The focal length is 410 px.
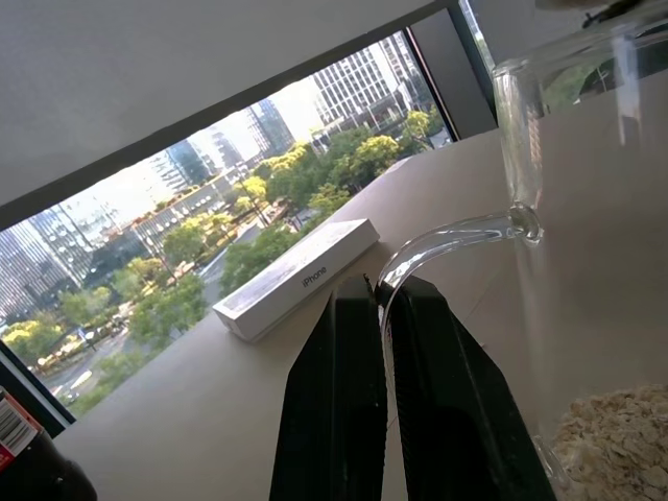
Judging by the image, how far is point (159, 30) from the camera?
0.558 m

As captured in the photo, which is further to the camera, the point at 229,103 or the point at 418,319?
the point at 229,103

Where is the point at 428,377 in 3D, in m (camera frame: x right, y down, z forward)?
(0.014, 0.019, 0.064)

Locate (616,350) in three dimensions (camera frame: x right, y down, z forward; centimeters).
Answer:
(9.3, 3.2, 13.5)

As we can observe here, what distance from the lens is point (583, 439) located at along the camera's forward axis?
119mm

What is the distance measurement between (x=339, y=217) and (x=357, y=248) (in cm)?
12.5

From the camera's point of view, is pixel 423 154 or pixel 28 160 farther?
pixel 423 154

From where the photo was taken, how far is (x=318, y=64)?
0.741m

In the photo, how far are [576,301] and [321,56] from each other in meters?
0.716

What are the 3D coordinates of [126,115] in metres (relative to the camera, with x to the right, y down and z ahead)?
(-0.270, -0.178, 0.528)

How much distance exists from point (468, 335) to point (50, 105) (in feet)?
1.924

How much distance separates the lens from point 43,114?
48.5 cm

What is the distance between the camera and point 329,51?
762 millimetres

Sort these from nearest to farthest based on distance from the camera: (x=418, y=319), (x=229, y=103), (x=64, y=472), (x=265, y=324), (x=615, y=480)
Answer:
(x=418, y=319), (x=615, y=480), (x=64, y=472), (x=265, y=324), (x=229, y=103)

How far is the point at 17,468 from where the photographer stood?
21.2 centimetres

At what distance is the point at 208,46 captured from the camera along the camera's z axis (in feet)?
1.966

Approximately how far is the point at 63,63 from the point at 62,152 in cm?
11.2

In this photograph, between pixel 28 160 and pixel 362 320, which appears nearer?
pixel 362 320

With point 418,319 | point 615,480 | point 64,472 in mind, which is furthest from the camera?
point 64,472

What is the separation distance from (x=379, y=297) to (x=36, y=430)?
24.3cm

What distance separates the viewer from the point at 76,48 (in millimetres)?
503

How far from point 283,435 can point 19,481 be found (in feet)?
0.780

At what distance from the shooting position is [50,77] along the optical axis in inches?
19.26
